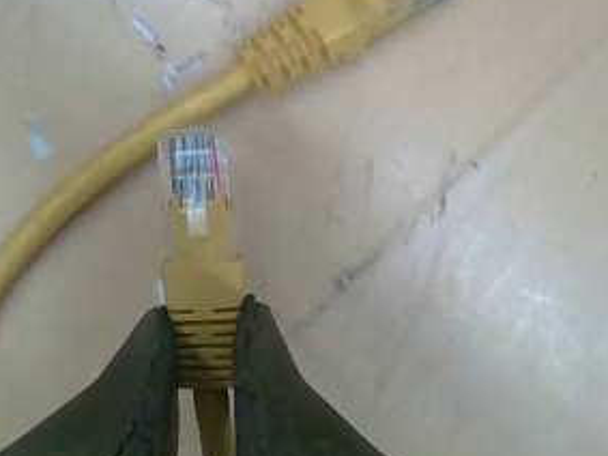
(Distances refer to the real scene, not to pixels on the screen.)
Point (41, 405) and point (392, 138) sit about 9 cm from each other.
When point (480, 196) and point (269, 394) are compared by distance to the camera, the closer is point (269, 394).
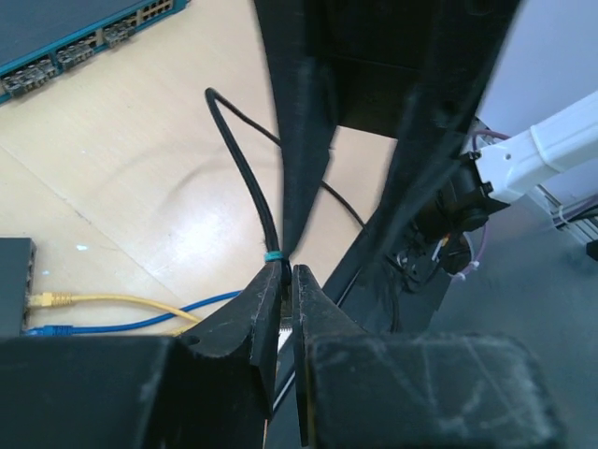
Point (561, 42) and point (569, 392) sit about 55 cm from each other.
When point (143, 209) and point (569, 392) are compared by distance to the camera, the closer is point (143, 209).
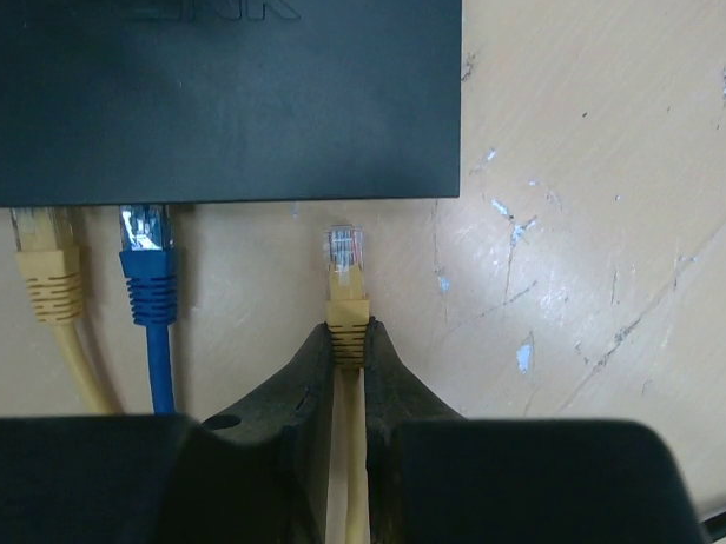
Point (304, 197) and point (285, 294) sit about 4 cm from each other.
When point (66, 406) and point (622, 515) are compared by distance to the camera, the closer is point (622, 515).
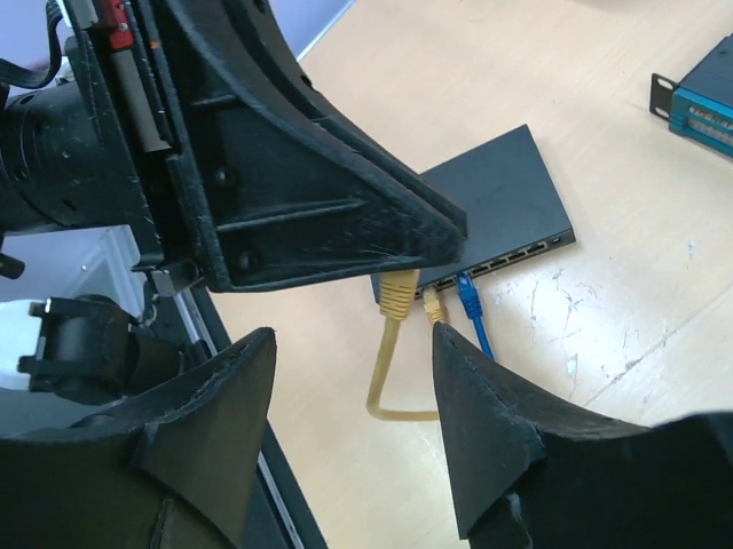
Point (142, 102) and point (381, 103) sit about 37 cm from each other.
When point (581, 113) and point (381, 103) are compared by distance to the camera, the closer is point (581, 113).
